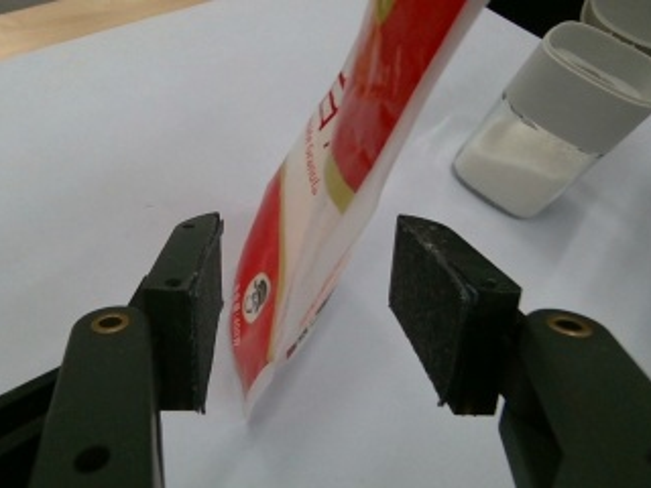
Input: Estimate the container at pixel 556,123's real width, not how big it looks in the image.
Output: 6.9 cm
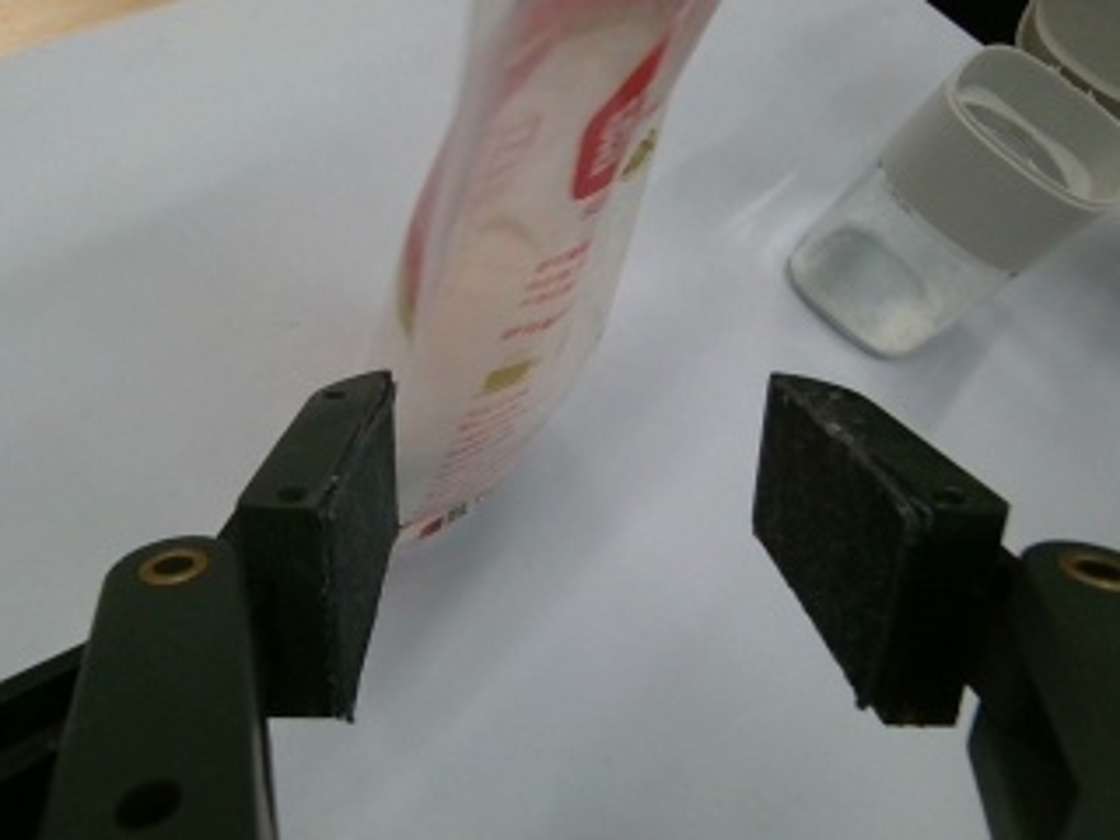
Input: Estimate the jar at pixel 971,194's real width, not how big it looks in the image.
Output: 6.9 cm
